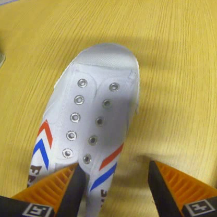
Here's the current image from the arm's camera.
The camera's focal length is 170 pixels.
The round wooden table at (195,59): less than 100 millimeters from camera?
no
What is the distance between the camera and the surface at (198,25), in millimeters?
around 212 millimeters
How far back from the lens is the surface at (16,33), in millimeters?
around 248 millimeters
